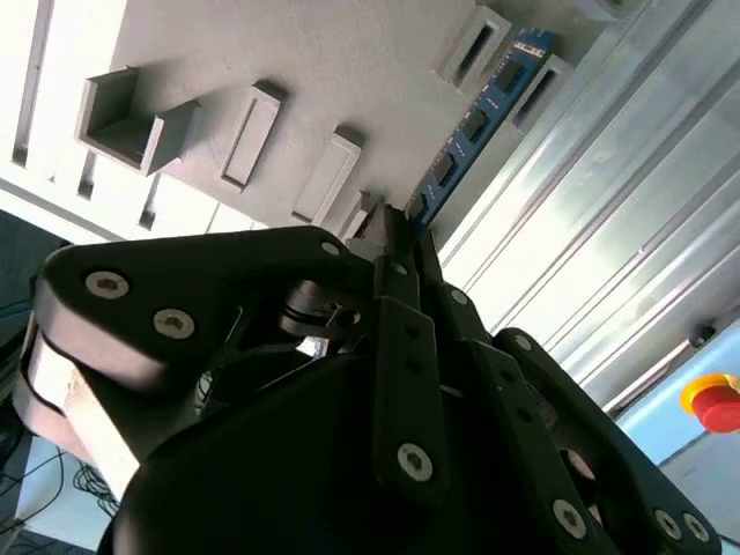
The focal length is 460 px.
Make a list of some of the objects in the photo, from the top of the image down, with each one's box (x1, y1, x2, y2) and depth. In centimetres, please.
- gray rectangular block: [435, 6, 511, 90]; 20.8 cm
- gray rectangular block: [510, 56, 574, 134]; 21.0 cm
- gray slotted block: [76, 68, 198, 176]; 23.3 cm
- gray rectangular block: [221, 84, 281, 188]; 23.5 cm
- gray rectangular block: [293, 132, 361, 225]; 24.5 cm
- gray rectangular block: [336, 192, 378, 242]; 25.2 cm
- red emergency stop button: [681, 375, 740, 434]; 27.7 cm

